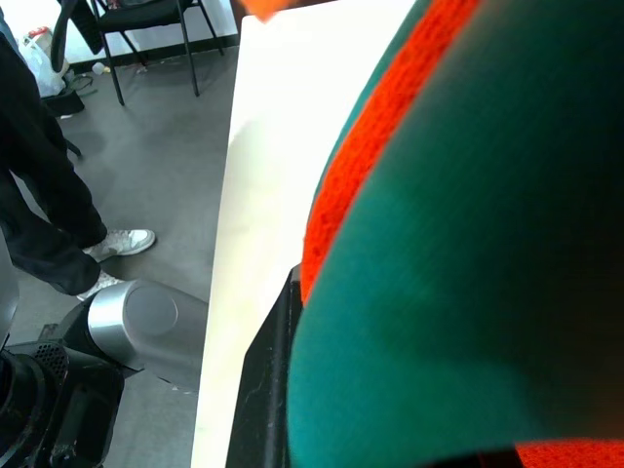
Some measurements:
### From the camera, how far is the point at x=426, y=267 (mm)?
56mm.

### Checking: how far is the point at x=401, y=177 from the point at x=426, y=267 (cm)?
The distance is about 1.4cm.

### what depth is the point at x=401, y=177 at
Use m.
The point at x=401, y=177 sits about 0.055m away.

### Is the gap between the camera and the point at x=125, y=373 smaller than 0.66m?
yes

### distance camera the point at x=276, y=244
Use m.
Maybe 0.303m.

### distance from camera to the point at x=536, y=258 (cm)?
It's about 5.5cm away.

